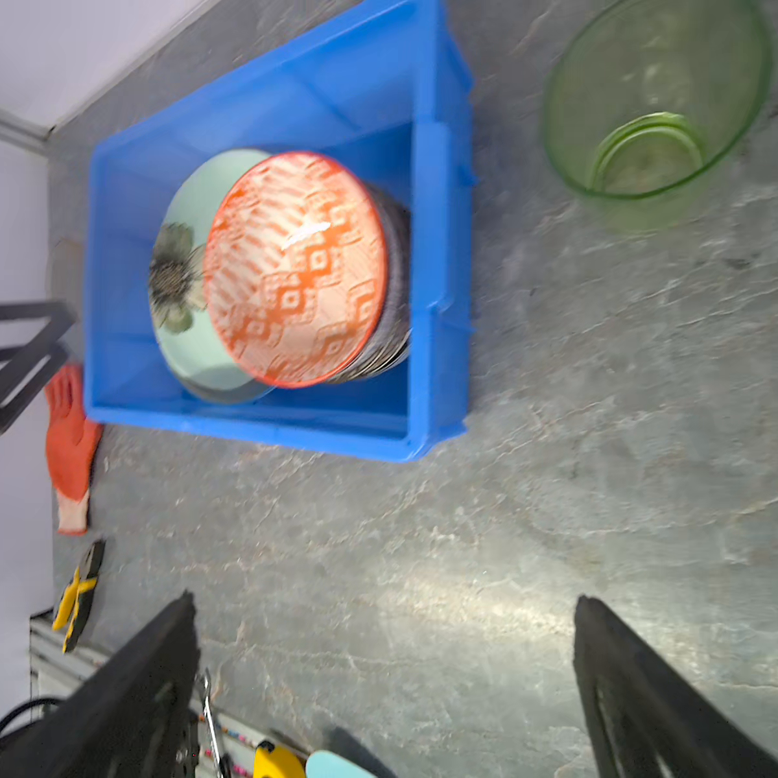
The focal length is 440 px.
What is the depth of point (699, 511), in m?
0.245
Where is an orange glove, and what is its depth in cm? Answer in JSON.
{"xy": [72, 439], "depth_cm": 59.4}
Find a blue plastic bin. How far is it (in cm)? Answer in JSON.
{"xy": [358, 93], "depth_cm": 31.1}
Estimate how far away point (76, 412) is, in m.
0.597
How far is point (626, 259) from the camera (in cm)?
26.6
